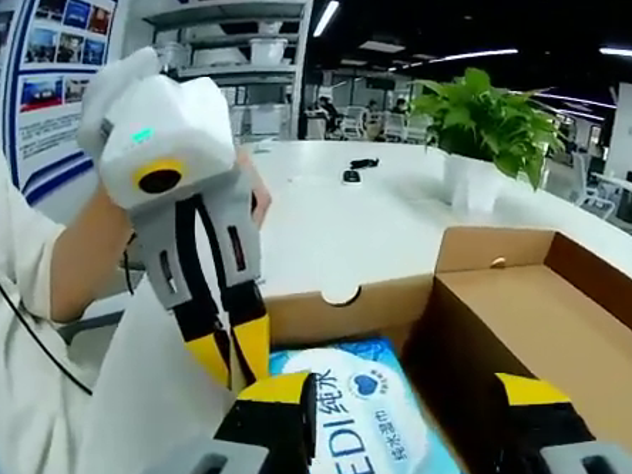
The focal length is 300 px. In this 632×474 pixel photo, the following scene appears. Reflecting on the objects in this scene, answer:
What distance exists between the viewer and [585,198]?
5.967 feet

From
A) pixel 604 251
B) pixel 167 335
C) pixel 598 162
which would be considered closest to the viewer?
pixel 167 335

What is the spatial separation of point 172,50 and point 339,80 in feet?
12.44

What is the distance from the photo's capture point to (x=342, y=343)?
21.5 centimetres

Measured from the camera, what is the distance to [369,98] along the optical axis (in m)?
5.07

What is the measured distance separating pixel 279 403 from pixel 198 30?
3.86 meters

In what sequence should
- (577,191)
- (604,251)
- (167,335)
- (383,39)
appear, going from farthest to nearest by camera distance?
1. (383,39)
2. (577,191)
3. (604,251)
4. (167,335)

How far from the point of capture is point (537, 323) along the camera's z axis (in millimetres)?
156

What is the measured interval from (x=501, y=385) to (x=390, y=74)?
576.4cm

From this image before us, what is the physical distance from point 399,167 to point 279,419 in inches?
41.90

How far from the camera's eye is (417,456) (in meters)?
0.12

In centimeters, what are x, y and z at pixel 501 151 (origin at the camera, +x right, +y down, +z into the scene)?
(36.8, -18.1, 50.6)

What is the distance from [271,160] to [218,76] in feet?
5.16

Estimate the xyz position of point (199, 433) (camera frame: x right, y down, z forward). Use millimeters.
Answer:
(-103, 149, 187)

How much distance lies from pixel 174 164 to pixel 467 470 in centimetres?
24.8

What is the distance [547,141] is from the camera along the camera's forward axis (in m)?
0.47

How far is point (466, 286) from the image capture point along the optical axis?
0.651 ft

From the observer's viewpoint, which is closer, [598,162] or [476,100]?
[476,100]

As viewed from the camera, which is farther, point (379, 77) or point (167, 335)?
point (379, 77)

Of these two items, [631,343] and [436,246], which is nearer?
[631,343]

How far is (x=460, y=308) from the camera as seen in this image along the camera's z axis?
184 millimetres

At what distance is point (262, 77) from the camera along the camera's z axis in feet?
7.69

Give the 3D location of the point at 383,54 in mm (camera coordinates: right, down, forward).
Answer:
(1032, -3332, 4640)
